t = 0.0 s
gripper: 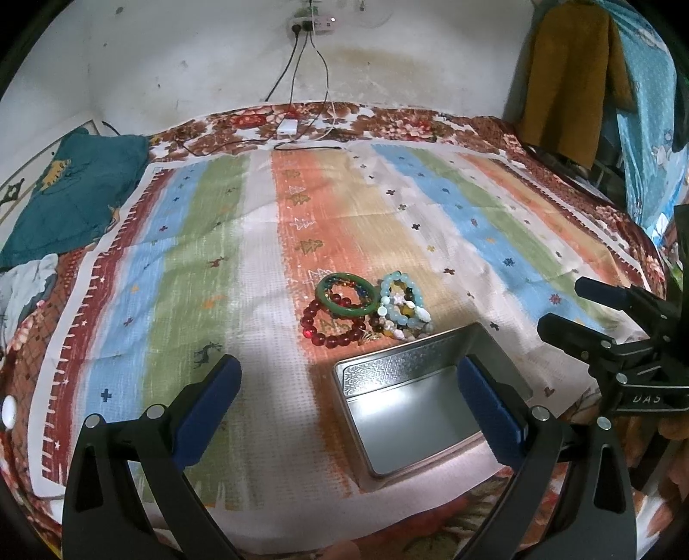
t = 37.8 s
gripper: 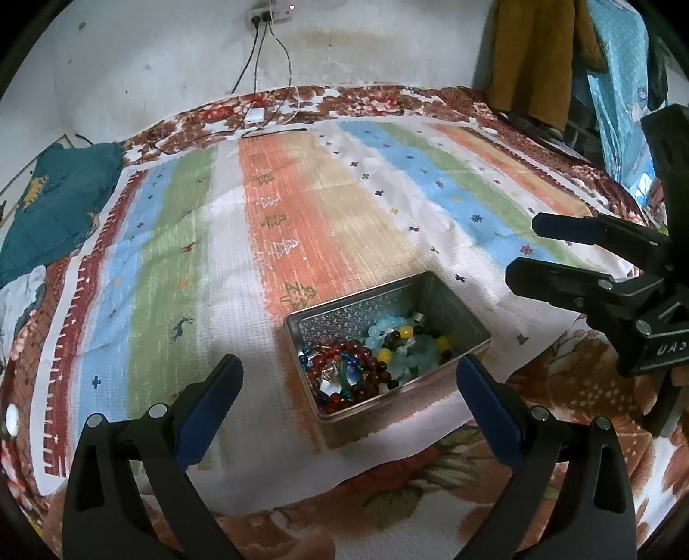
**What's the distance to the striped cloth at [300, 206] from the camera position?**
0.410 meters

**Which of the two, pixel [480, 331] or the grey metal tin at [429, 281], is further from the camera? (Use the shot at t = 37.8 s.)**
The grey metal tin at [429, 281]

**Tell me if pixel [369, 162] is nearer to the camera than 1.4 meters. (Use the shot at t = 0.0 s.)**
Yes

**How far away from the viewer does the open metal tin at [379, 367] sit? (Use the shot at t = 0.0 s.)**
0.205 meters

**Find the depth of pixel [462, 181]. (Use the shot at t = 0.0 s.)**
0.619 meters

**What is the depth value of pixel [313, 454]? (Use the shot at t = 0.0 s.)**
0.187 meters

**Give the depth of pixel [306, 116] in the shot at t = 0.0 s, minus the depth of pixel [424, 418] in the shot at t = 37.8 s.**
0.666 meters

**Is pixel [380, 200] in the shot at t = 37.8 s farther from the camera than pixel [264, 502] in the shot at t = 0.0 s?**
Yes

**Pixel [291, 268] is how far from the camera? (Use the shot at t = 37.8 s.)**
0.320 meters

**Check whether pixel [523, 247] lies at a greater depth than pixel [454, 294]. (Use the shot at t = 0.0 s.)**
Yes

